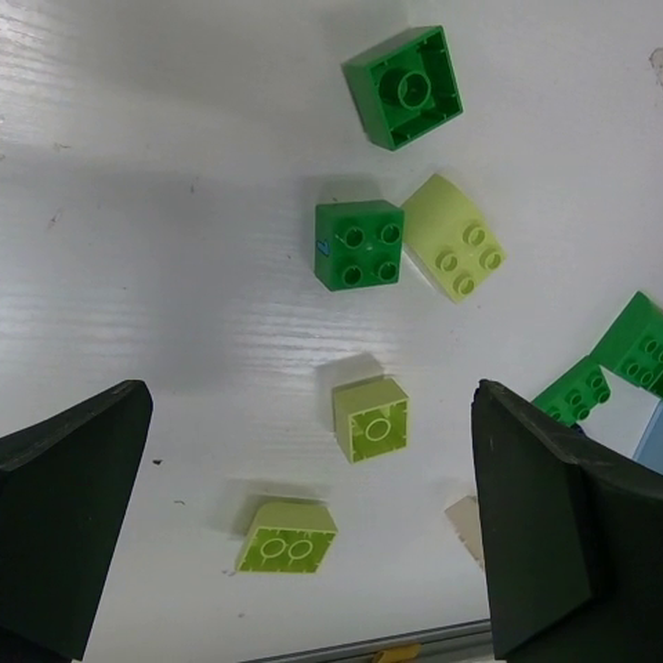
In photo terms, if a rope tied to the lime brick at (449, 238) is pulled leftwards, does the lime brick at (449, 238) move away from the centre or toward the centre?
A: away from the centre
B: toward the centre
B: toward the centre
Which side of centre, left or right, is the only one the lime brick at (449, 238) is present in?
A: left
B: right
B: right
